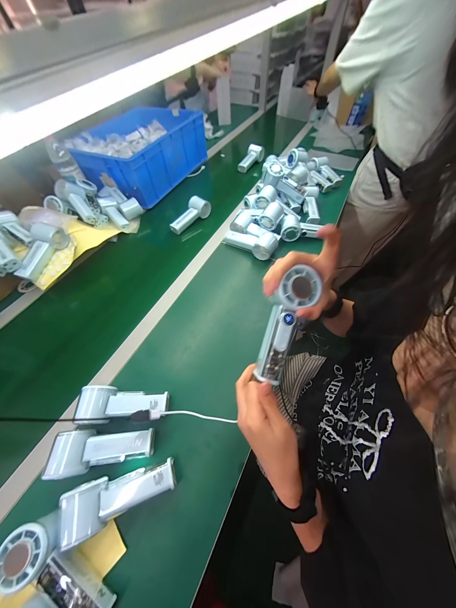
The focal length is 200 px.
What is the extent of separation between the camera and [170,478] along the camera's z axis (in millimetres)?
298

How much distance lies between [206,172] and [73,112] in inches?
33.96

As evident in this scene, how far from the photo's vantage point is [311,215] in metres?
0.626

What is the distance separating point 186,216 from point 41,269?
422 millimetres

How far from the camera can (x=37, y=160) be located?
63.3 cm

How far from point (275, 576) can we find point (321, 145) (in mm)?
1850

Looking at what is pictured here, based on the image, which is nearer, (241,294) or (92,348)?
(241,294)

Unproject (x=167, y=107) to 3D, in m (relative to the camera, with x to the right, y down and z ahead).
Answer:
(-0.256, -0.840, 0.842)

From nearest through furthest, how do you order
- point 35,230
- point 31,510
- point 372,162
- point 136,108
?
1. point 31,510
2. point 35,230
3. point 372,162
4. point 136,108

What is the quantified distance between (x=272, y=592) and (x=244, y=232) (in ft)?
4.267

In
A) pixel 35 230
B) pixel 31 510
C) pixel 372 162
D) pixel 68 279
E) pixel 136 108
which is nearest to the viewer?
pixel 31 510

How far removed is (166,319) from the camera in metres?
0.466

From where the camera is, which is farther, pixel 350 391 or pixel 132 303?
pixel 132 303

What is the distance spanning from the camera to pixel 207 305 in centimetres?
51.1

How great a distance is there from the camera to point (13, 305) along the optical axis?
0.527 m

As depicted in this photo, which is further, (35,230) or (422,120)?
(422,120)

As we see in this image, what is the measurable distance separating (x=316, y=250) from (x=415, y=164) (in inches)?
16.29

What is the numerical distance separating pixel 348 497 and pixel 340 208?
2.930 feet

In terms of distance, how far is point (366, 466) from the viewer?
22.9 cm

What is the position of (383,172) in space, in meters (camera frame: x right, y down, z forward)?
(0.535, -0.451, 0.673)

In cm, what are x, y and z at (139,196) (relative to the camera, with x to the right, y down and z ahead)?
(-32.5, -39.4, 72.4)

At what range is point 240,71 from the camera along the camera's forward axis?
3.699 feet

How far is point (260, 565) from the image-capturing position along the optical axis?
2.561ft
